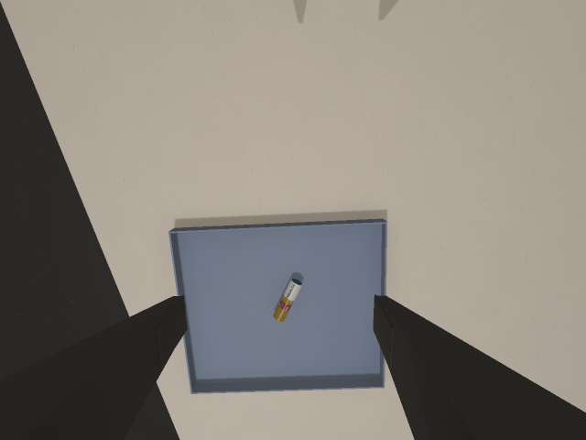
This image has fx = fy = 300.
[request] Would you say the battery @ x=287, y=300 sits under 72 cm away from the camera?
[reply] yes
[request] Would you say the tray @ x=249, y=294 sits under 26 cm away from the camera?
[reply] no
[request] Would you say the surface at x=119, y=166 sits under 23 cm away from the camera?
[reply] no
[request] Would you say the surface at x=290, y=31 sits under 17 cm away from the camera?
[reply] no
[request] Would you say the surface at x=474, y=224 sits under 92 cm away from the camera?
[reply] yes
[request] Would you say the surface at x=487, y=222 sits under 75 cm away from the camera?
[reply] yes
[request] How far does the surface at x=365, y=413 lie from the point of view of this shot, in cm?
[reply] 50.7
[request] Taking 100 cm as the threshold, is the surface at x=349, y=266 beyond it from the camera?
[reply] no
